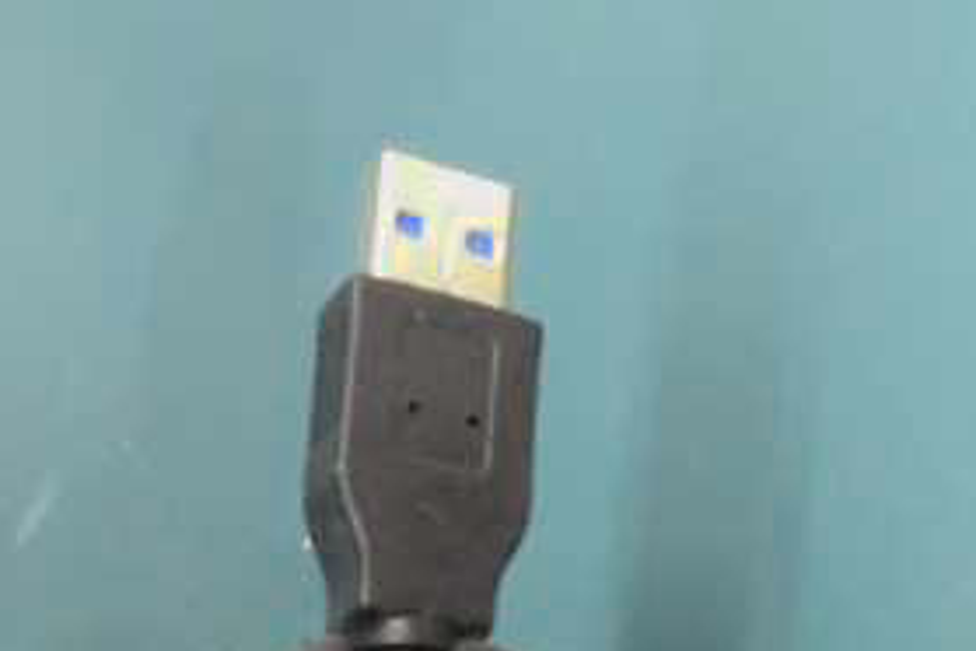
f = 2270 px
The plug near column 425, row 397 width?
About 0.016 m.
